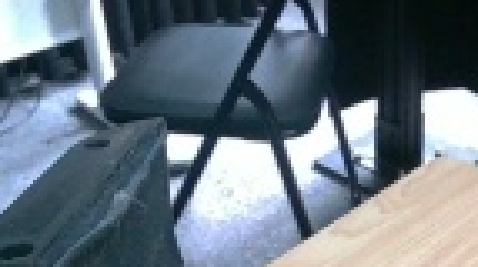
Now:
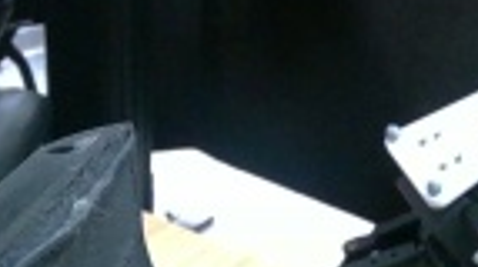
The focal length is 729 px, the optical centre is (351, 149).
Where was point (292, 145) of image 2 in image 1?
out of view
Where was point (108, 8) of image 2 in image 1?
out of view
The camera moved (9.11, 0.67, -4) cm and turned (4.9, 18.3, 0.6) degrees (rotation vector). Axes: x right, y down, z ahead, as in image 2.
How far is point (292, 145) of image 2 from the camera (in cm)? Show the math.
Match in image 1: out of view, so can't triangulate
Depth ≈ 159.2 cm
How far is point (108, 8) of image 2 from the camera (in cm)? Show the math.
Match in image 1: out of view, so can't triangulate
Depth ≈ 148.7 cm
